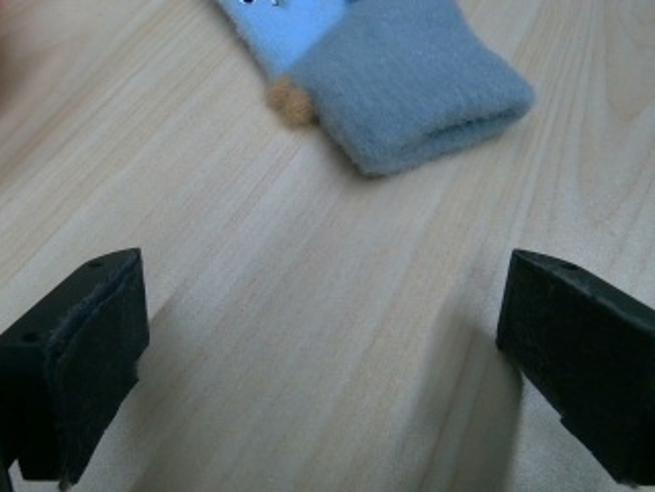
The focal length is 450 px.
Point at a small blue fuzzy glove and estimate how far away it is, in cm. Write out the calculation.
Pixel: (381, 64)
Edge pixels: (273, 88), (529, 88)
Apparent size = 529 - 273 = 256 px
True size ≈ 7.2 cm
Distance = focal length × true size / apparent size = 450 × 7.2 / 256 = 12.7 cm
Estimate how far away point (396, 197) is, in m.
0.12
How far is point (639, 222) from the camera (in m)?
0.12
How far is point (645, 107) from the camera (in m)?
0.14
